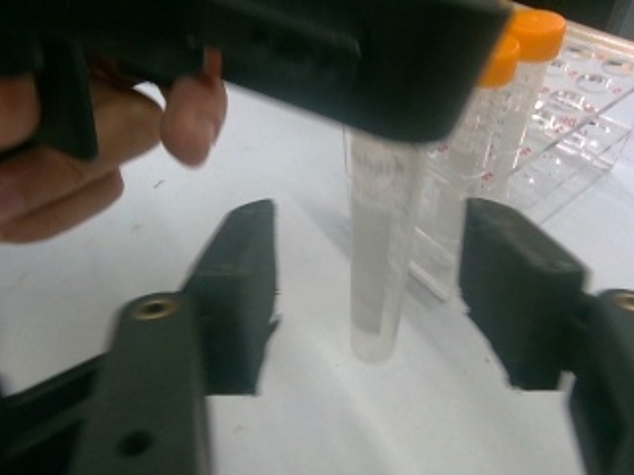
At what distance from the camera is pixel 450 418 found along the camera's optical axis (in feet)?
0.580

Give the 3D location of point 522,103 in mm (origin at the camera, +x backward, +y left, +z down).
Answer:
(-165, -81, -53)

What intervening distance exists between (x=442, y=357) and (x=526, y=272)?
0.434 feet

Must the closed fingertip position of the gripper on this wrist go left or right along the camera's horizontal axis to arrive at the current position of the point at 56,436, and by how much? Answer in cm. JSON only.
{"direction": "left", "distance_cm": 5.2}

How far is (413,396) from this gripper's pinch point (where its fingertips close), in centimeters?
10.0

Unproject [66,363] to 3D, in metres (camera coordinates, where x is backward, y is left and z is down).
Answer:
(-0.213, 0.120, 0.061)

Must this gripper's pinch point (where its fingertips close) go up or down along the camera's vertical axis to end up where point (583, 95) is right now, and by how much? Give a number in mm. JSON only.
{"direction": "up", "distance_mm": 76}

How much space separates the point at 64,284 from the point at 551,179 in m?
0.293

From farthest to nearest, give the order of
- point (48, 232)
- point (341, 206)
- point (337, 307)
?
point (341, 206), point (337, 307), point (48, 232)

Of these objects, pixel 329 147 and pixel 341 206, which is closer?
pixel 341 206

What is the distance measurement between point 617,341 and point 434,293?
0.524 feet

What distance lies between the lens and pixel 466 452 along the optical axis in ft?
0.549

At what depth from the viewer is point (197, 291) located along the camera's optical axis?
7.9 centimetres

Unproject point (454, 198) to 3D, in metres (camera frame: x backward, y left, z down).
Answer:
(-0.176, -0.057, -0.016)

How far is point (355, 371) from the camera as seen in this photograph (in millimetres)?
196

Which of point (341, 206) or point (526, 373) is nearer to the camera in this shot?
point (526, 373)

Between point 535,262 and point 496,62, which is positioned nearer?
point 535,262

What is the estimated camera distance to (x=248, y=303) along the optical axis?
0.266 ft

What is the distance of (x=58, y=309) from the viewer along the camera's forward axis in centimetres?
23.5

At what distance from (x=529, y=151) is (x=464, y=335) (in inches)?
3.50

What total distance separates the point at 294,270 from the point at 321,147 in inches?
4.40

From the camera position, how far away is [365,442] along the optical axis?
17.4cm

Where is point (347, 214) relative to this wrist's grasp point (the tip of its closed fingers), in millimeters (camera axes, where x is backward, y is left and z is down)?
(-151, -5, -20)

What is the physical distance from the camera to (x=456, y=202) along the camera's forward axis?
17.6cm

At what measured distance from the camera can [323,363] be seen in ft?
0.654

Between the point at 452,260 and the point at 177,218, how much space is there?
6.74 inches

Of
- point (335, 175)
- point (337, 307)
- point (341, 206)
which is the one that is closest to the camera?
point (337, 307)
